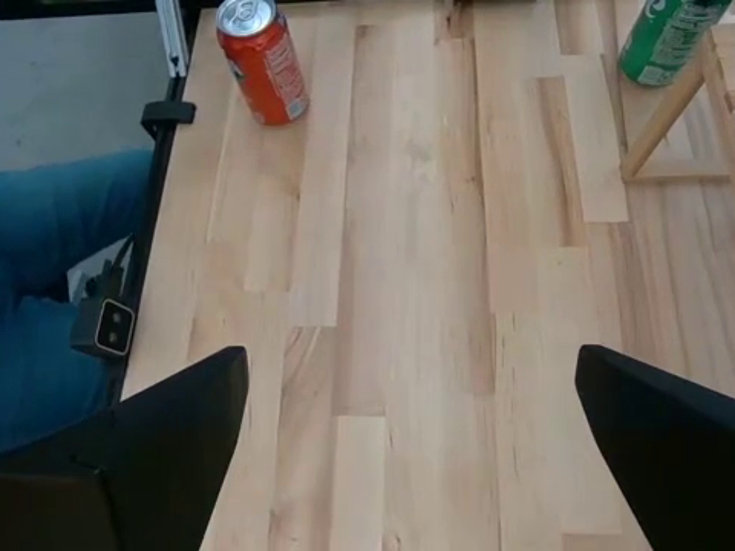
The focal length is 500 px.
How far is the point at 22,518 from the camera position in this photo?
0.047 m

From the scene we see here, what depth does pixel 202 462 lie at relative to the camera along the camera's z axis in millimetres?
85

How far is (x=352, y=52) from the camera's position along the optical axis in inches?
22.64

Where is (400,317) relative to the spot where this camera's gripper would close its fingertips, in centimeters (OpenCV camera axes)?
(1.9, 2.0, 34.7)

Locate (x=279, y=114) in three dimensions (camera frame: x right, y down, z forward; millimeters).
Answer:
(-93, -170, 522)

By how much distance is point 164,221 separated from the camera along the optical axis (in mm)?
517

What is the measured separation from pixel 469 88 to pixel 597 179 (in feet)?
0.555

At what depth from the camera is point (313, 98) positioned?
21.88 inches

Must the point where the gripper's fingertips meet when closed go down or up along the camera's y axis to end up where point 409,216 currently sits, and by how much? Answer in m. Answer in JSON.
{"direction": "up", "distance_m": 0.077}

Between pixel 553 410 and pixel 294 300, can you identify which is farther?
pixel 294 300

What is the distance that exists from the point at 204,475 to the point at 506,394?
14.77 inches

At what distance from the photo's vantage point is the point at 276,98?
1.650 feet

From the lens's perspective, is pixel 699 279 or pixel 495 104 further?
pixel 495 104

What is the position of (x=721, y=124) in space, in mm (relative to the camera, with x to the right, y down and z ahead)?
(232, -99, 321)

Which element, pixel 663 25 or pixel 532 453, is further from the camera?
pixel 663 25

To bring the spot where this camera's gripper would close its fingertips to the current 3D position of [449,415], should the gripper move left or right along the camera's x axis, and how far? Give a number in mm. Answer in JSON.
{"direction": "right", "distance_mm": 59}

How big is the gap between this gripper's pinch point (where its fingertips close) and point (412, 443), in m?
0.332

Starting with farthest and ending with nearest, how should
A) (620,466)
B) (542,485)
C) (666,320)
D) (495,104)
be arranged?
(495,104)
(666,320)
(542,485)
(620,466)

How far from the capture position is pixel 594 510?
0.386 metres

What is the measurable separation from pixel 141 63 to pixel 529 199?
5.417ft

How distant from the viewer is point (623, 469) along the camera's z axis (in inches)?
3.57

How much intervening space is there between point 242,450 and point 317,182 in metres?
0.269

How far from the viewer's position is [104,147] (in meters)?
1.573

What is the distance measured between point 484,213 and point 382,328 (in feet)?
0.499

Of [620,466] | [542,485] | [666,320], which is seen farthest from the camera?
[666,320]

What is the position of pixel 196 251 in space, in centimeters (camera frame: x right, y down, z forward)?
(-17.2, -2.4, 50.0)

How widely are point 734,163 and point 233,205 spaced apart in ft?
1.389
